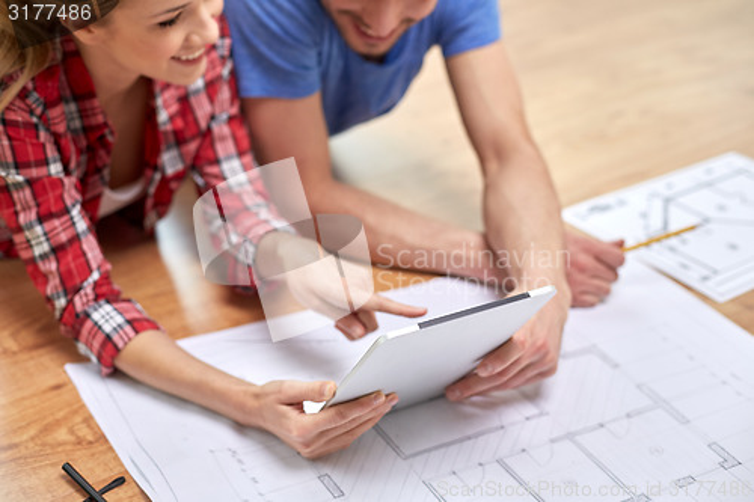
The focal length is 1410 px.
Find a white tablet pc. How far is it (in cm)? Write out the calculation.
Position in the image: (439, 350)
Edge pixels: (324, 404), (554, 293)
Size in the image = √((554 - 324)² + (404 - 293)²) = 255 px
Actual size ≈ 25.1 cm
Distance from the camera = focal length × actual size / size in the image = 1410 × 25.1 / 255 = 138.8 cm
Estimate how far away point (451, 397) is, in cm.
151.3
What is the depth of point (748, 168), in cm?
194.3
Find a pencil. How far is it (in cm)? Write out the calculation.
Position in the image: (659, 238)
Edge pixels: (623, 251), (697, 225)
Size in the image = √((697 - 623)² + (251 - 225)²) = 78 px
Actual size ≈ 9.9 cm
Distance from the camera = focal length × actual size / size in the image = 1410 × 9.9 / 78 = 179.0 cm
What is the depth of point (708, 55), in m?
2.289
